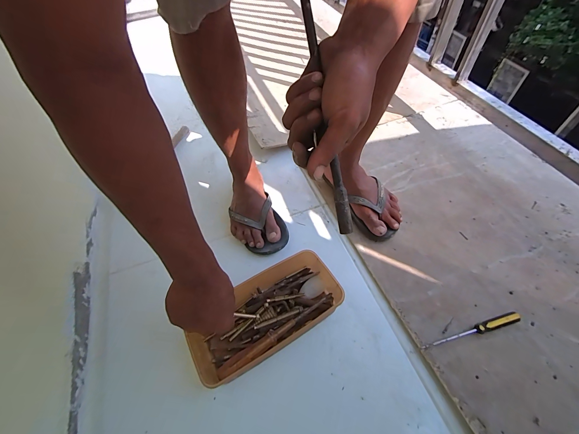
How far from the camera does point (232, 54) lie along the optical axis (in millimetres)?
412

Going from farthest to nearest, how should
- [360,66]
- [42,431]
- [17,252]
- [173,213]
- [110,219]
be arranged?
1. [110,219]
2. [17,252]
3. [42,431]
4. [173,213]
5. [360,66]

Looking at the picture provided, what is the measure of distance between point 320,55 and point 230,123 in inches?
10.46

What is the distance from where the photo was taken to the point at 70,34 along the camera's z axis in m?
0.182

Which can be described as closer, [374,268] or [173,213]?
[173,213]

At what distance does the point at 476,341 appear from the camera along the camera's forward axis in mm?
442

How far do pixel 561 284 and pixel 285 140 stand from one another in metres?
0.672

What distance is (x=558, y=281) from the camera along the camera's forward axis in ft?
1.647

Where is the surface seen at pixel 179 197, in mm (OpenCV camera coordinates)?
(-125, -22, 301)

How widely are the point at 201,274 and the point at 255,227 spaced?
0.254 m

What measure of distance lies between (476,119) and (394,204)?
47.1cm

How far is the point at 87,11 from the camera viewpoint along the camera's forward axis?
0.186m

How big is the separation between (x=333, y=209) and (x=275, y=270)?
0.214 metres

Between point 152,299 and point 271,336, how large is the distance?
26.8 centimetres

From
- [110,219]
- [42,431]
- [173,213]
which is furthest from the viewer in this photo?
[110,219]

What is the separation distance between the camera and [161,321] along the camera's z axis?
0.531 m

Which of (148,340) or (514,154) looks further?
(514,154)

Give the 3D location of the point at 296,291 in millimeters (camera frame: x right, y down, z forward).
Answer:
(12, 139, 491)

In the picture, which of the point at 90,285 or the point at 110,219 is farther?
the point at 110,219

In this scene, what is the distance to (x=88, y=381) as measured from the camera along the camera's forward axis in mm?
437

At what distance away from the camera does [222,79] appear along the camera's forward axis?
416 mm

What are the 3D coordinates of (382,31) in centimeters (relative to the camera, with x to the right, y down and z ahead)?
(8.2, -16.5, 23.5)

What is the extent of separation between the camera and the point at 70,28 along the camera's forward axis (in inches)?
7.13
